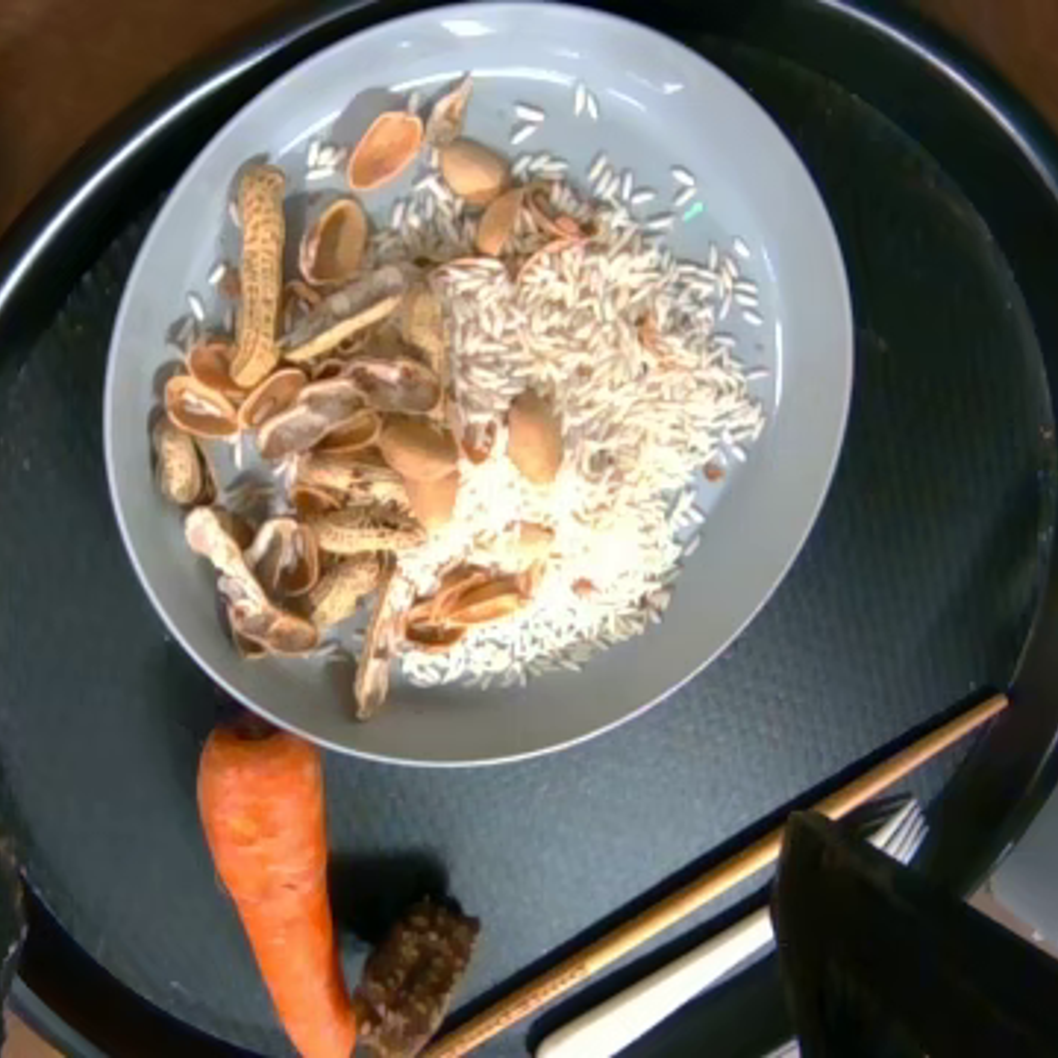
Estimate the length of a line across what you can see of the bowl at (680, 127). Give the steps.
Real size ≈ 18.2 cm
Edges: (107, 383), (850, 383)
Size in the image = 850 - 107 = 743 px
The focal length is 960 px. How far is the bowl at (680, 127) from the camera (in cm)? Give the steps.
Distance from the camera = focal length · real size / size in the image = 960 · 18.2 / 743 = 23.5 cm
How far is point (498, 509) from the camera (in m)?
0.23
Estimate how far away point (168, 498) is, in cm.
22.6
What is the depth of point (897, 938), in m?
0.07
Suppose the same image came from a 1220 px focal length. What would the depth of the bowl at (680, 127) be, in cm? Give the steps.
Distance from the camera = focal length · real size / size in the image = 1220 · 18.2 / 743 = 29.9 cm
